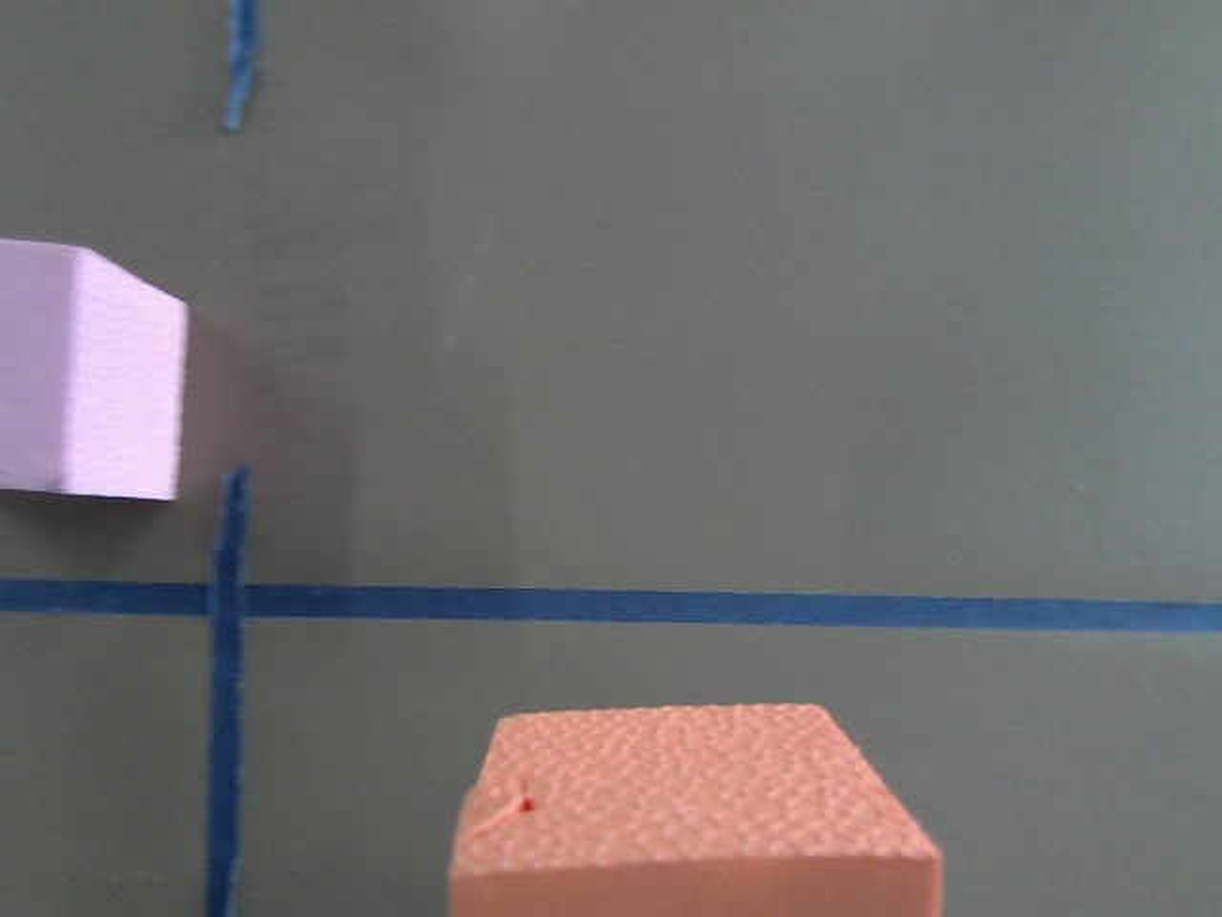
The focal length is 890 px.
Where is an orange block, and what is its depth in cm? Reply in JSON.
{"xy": [688, 812], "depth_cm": 10.4}
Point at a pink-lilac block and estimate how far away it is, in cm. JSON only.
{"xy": [86, 373], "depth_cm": 21.7}
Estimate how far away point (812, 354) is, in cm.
28.6
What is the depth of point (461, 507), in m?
0.275
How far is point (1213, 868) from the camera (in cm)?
28.5
